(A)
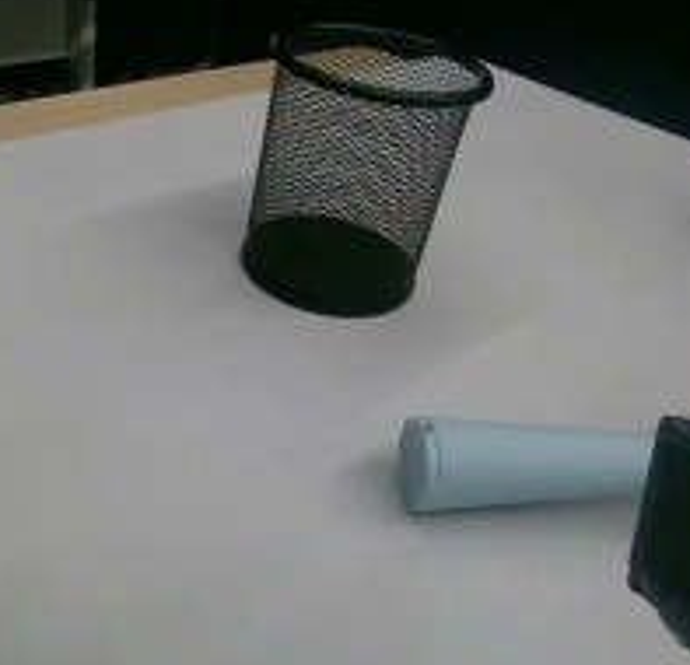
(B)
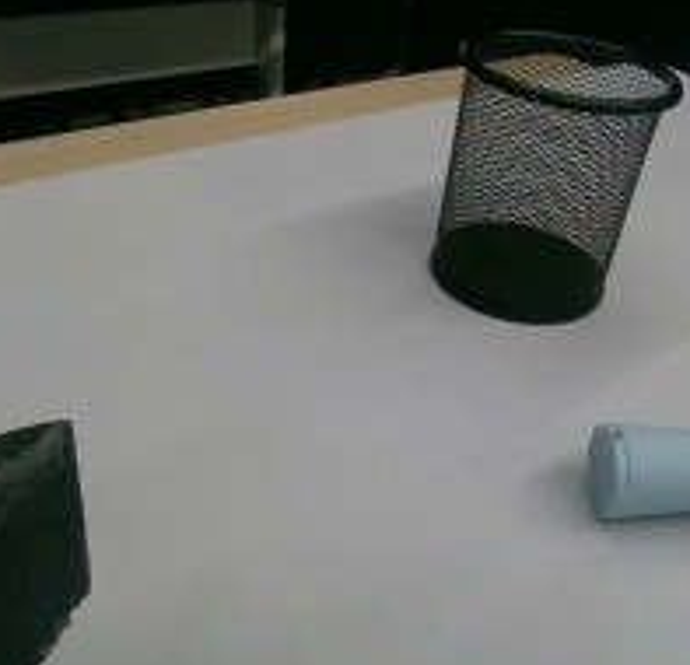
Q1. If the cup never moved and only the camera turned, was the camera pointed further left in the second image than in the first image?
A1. yes

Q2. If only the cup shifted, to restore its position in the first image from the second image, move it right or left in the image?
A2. left

